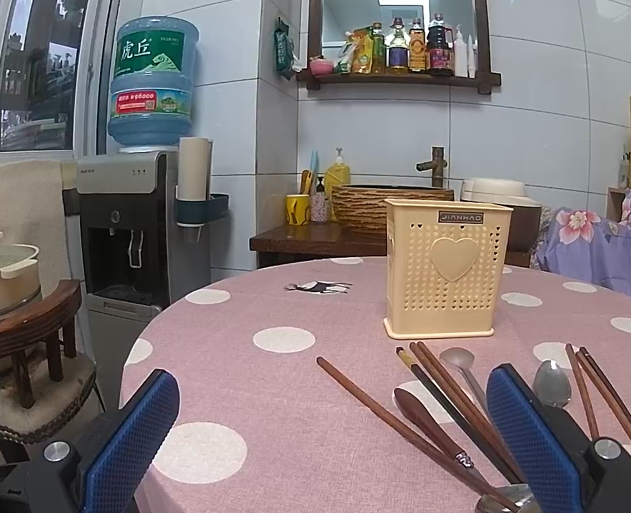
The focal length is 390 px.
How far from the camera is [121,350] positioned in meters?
1.033

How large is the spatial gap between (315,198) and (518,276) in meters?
0.827

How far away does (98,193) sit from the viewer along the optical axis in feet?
3.100

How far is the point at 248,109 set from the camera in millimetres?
1097

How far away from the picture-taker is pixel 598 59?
1095mm

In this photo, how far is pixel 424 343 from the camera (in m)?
0.417

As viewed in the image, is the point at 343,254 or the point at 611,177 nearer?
the point at 343,254

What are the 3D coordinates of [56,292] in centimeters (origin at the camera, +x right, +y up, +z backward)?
(-40.6, -5.5, -50.0)

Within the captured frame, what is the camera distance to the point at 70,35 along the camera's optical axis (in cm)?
88.9

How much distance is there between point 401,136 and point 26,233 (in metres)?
1.302

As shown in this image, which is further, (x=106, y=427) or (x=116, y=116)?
(x=116, y=116)

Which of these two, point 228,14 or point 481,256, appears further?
point 228,14

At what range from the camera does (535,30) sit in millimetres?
1150

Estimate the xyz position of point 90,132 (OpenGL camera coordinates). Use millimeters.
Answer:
(-737, 405, -1054)

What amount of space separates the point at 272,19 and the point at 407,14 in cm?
55.8

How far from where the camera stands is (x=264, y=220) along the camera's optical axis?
1217 mm

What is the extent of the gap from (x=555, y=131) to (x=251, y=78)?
3.741 feet

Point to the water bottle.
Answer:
[153,81]
